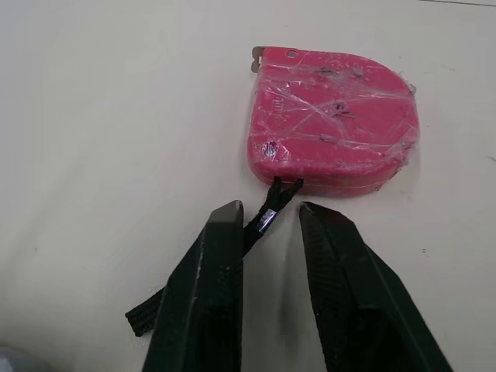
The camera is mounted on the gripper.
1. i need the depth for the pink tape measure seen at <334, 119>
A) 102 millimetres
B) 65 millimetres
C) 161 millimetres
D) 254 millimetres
A
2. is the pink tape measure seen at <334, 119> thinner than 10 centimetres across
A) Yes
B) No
A
